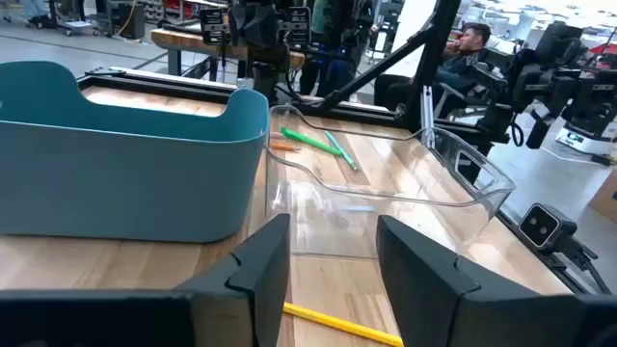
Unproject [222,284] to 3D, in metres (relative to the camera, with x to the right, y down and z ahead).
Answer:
(-0.017, 0.021, 0.060)

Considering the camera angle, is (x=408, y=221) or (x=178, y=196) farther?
(x=408, y=221)

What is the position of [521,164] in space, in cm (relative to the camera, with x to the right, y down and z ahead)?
(227.3, -12.9, 334.3)

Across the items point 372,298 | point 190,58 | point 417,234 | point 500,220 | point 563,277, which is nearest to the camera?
point 417,234

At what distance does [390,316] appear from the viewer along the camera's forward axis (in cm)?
27.5

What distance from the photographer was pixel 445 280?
6.5cm

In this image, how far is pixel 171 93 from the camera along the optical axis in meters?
0.70

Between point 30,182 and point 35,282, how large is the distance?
7.8cm

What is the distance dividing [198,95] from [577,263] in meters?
0.72

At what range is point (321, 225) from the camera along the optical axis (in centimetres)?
30.9

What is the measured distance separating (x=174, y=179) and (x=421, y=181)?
0.41 meters

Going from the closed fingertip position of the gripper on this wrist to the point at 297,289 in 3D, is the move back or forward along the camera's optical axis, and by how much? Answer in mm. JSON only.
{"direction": "forward", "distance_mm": 172}

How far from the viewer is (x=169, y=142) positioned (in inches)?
9.21

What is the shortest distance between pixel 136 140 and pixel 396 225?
0.21 meters

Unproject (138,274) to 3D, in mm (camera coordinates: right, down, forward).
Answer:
(-147, 84, 264)

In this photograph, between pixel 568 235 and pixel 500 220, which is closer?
pixel 568 235

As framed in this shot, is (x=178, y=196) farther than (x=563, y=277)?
No

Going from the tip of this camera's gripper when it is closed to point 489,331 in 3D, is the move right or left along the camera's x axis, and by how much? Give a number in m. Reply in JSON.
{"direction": "right", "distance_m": 0.020}

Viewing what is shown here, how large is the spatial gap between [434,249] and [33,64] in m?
0.45

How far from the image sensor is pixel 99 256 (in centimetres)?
27.3

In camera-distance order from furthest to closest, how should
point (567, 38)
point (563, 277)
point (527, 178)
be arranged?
point (527, 178) > point (567, 38) > point (563, 277)

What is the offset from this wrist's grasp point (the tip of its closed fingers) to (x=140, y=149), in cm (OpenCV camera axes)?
(-13.9, -3.9, 12.5)

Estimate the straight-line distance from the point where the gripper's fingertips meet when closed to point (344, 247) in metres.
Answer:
0.23

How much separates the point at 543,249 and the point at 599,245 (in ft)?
8.10

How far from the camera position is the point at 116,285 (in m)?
0.25

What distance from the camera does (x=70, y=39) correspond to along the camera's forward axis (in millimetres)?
4190

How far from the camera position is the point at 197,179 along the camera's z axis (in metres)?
0.26
